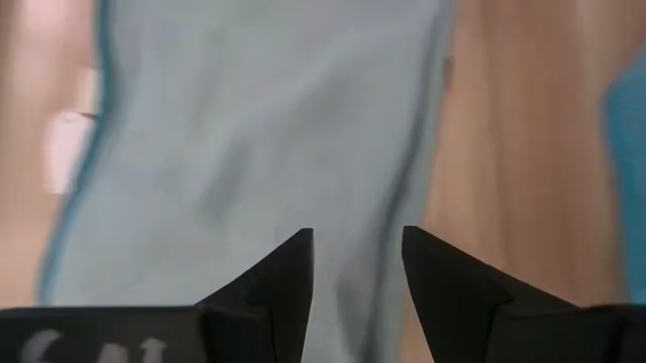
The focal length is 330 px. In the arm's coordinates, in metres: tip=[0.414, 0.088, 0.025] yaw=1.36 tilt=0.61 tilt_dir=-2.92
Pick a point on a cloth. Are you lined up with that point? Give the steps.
Cloth: at (263, 136)
Spot straight below the gripper: (370, 243)
Gap right in the picture ~ -0.049 m
Gap up in the picture ~ 0.051 m
Picture right, in the arm's axes = (cos(yaw), sin(yaw)) = (cos(1.36), sin(1.36)) = (0.209, 0.978)
Picture up, in the arm's axes = (-sin(yaw), cos(yaw)) = (-0.978, 0.209)
Move = gap right * picture right + gap up * picture up = -0.049 * (0.209, 0.978) + 0.051 * (-0.978, 0.209) = (-0.060, -0.037) m
Goal = tip + move = (0.414, 0.088) + (-0.060, -0.037) = (0.354, 0.051) m
Length of the move = sqrt((-0.060)**2 + (-0.037)**2) = 0.070 m
Lined up (within 0.02 m)? 0.070 >= 0.02, so no
